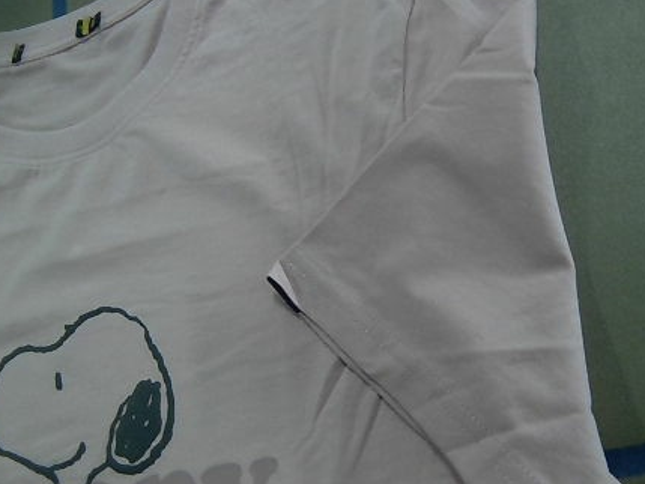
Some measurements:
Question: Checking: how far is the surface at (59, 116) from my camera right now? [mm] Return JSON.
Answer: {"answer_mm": 389}

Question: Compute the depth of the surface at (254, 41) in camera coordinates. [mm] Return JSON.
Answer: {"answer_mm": 347}

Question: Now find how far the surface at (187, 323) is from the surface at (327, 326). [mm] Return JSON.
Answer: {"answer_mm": 70}

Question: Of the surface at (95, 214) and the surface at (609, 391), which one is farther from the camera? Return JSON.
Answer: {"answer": "surface at (95, 214)"}

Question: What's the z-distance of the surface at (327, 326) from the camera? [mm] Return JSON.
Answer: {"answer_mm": 286}

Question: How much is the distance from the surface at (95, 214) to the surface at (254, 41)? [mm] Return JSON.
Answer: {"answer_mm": 118}

